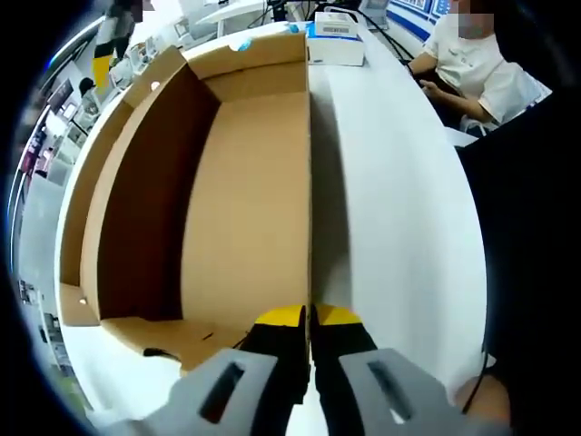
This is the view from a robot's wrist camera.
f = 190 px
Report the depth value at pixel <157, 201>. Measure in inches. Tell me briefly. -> I'd say 5.9 inches.
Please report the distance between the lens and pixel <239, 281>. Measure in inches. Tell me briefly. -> It's about 6.2 inches away.
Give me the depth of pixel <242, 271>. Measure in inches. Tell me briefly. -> That's 6.3 inches.
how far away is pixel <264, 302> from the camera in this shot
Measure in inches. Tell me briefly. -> Looks like 6.0 inches.
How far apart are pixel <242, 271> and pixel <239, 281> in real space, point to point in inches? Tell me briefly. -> Around 0.4 inches, point to point.
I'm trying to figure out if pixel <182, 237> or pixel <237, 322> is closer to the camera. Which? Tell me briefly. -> Pixel <237, 322> sits closer.
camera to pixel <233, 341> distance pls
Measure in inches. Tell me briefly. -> Maybe 4.5 inches.
